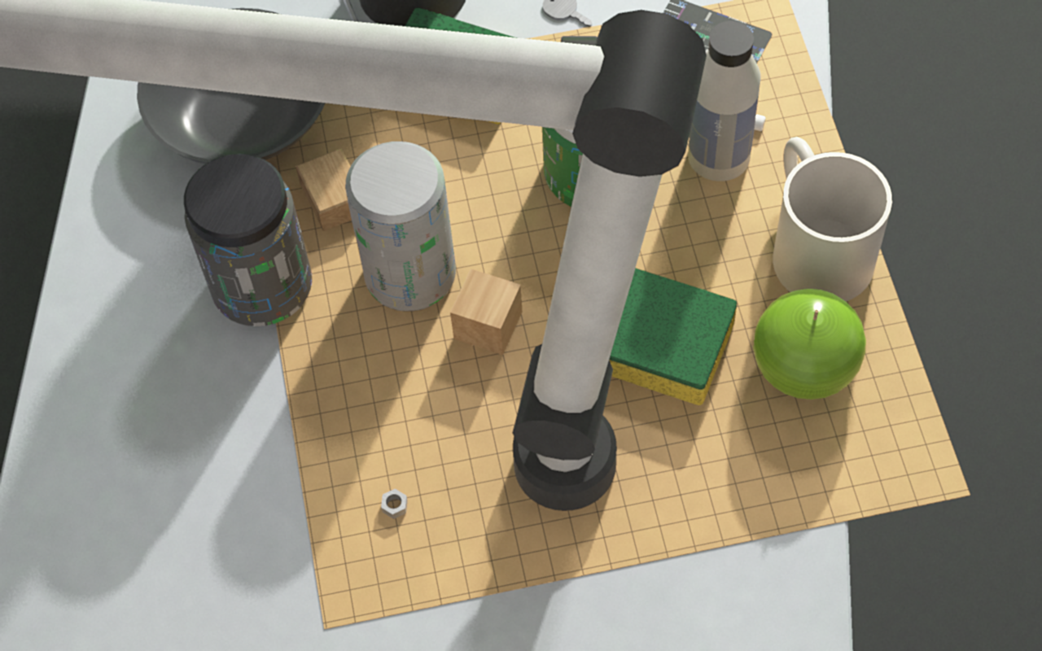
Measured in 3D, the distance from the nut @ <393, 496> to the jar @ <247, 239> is 7.7 in.
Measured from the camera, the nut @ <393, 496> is 46.9 in away.
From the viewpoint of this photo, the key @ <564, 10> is 54.9 in away.
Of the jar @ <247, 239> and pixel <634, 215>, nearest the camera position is pixel <634, 215>.
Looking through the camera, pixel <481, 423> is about 48.0 in away.
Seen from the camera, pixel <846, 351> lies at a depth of 46.1 in.
